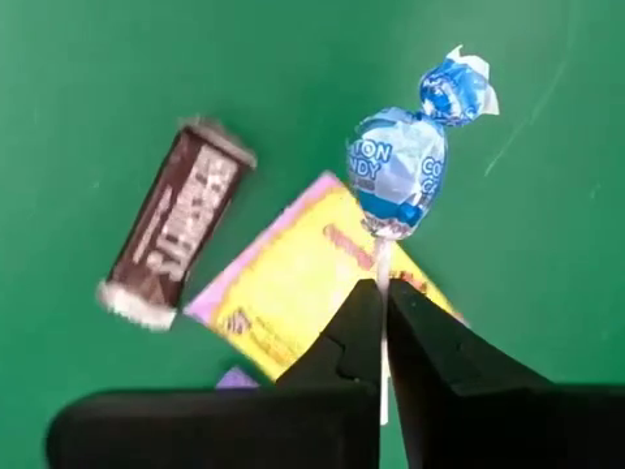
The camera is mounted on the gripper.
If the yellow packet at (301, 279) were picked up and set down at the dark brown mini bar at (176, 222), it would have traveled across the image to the left.
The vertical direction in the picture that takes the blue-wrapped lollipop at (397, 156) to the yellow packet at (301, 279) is down.
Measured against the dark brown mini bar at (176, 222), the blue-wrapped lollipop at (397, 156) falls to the right in the image.
